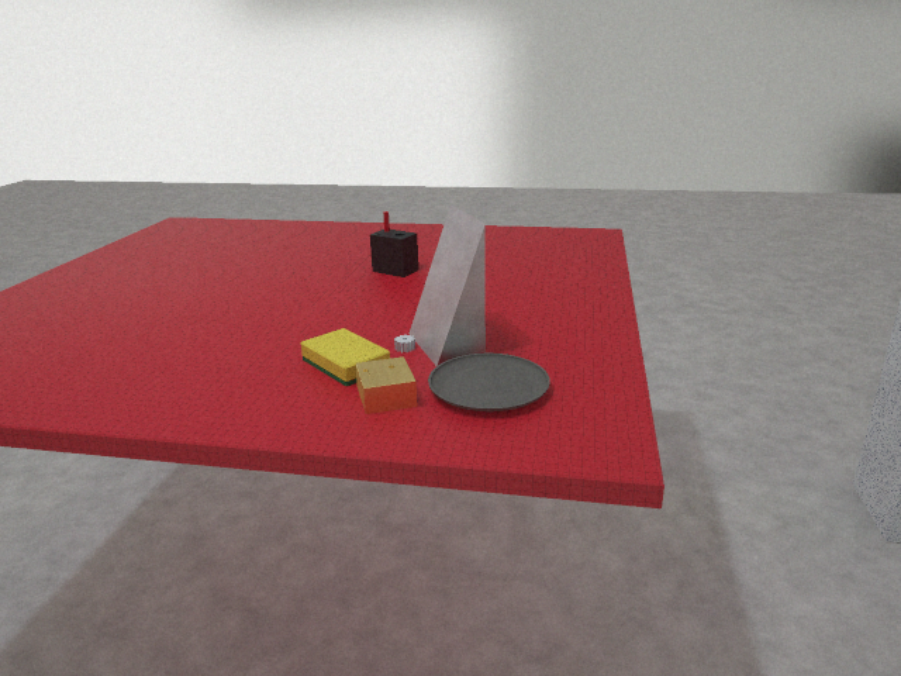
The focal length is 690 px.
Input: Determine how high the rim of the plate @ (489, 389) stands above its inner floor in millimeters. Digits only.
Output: 11
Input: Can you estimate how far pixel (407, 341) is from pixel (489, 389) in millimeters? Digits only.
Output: 162
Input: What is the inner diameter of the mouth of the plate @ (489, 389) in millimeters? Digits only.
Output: 141
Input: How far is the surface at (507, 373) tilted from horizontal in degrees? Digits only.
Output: 2
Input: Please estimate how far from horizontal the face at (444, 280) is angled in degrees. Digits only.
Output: 69
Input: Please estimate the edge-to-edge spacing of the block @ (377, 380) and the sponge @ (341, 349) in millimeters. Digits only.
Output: 10
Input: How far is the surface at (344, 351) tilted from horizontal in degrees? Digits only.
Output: 0
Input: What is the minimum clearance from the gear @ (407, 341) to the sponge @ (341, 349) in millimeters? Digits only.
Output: 40
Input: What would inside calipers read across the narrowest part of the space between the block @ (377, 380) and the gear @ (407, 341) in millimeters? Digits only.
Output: 85
